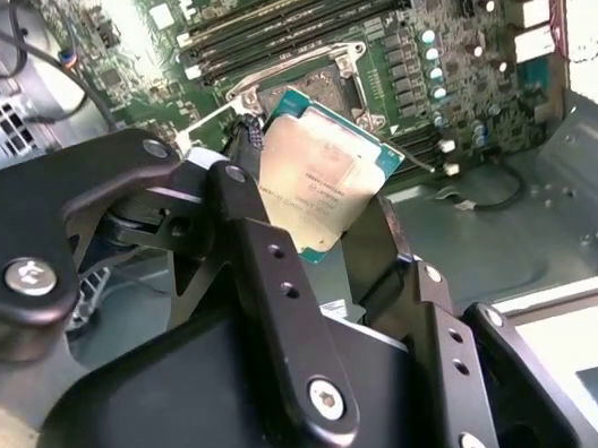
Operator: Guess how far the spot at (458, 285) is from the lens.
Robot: roughly 264 millimetres
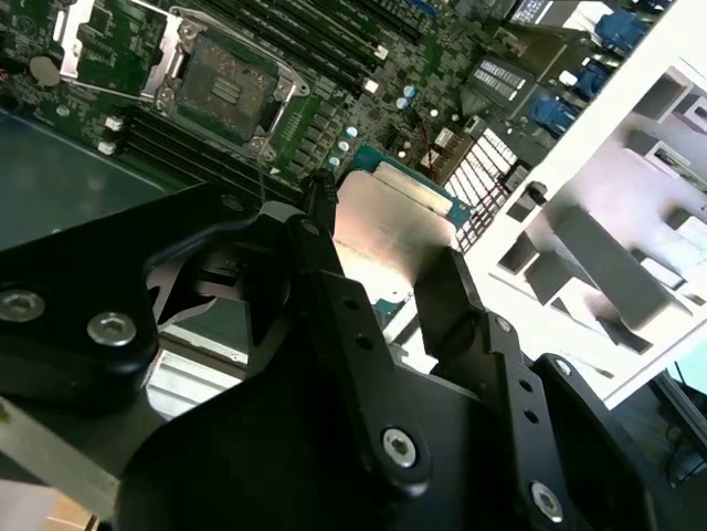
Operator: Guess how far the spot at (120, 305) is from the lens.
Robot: roughly 70 millimetres
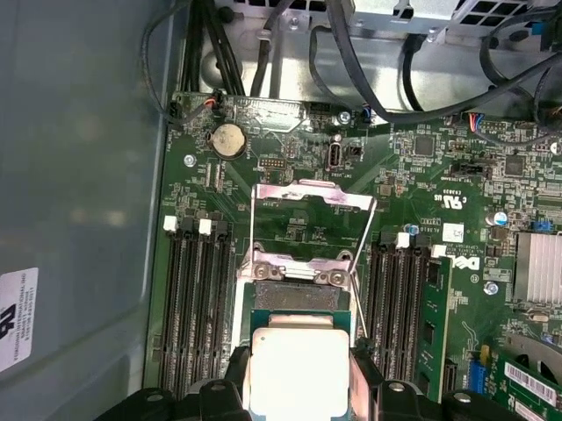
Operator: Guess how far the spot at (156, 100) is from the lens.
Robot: roughly 188 millimetres
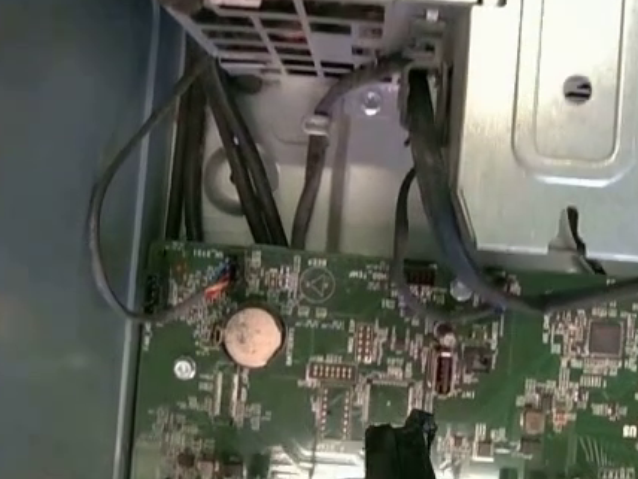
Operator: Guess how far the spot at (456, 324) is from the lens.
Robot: roughly 207 millimetres
